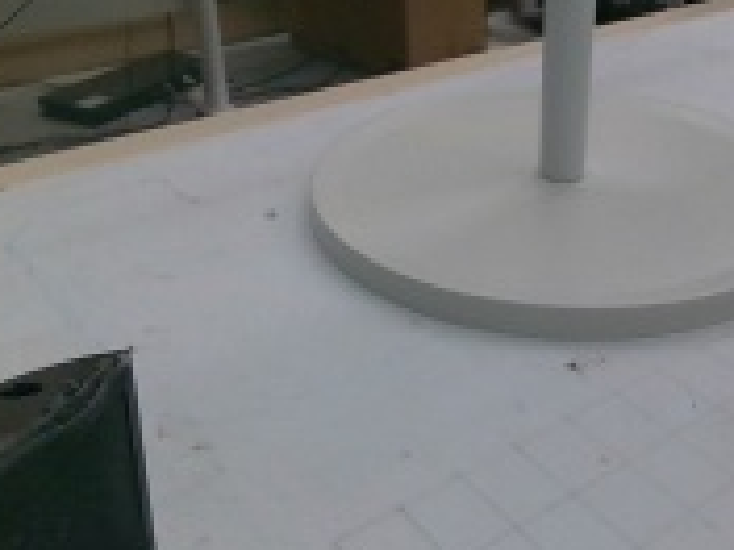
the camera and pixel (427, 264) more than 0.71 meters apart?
No.

